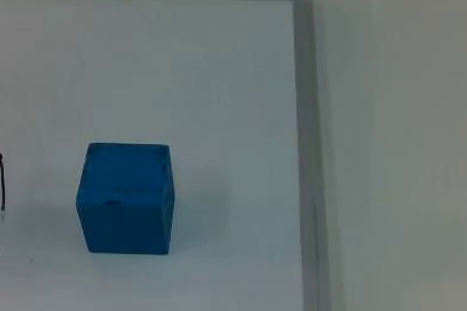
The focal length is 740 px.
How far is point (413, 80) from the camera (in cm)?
56.7
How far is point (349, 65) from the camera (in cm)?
57.9
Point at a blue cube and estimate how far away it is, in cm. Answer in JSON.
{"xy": [125, 199], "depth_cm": 41.9}
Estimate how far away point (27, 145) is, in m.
0.521
